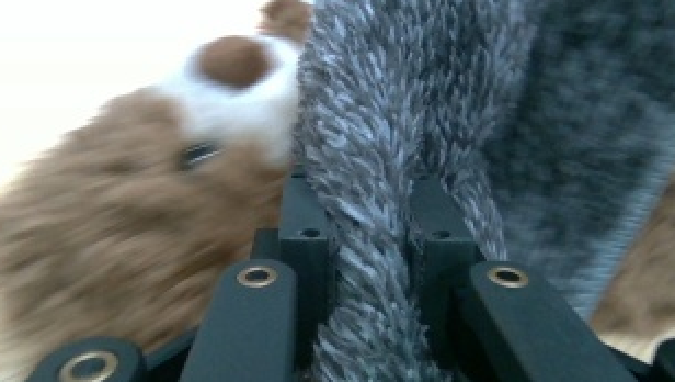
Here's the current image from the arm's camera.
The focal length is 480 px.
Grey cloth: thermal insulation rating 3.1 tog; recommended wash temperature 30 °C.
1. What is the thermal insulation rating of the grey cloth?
3.1 tog
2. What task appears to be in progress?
Handling a cloth over a plush toy.
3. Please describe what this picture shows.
A dark gripper holds a fluffy grey cloth above a brown and white plush toy animal on a pale surface.
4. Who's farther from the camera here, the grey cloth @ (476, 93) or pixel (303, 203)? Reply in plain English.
Out of the grey cloth @ (476, 93) and pixel (303, 203), the one further from the camera is the grey cloth @ (476, 93).
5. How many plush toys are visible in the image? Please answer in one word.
One
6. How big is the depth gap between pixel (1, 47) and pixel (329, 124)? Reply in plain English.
Along the optical axis, pixel (1, 47) is offset behind pixel (329, 124) by 19.6 cm.
